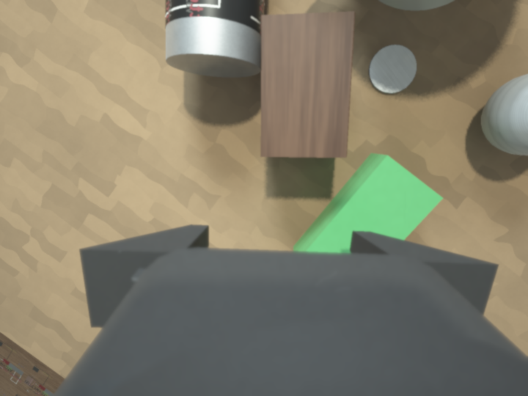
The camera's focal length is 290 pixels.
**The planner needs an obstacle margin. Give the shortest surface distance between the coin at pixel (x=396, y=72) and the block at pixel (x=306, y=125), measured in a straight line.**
1.6 centimetres

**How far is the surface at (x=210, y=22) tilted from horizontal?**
12°

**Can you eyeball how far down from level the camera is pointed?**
78°

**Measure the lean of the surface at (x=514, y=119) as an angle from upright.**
40°

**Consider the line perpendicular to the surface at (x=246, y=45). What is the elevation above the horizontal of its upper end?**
36°

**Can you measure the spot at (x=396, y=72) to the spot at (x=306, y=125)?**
7.3 centimetres

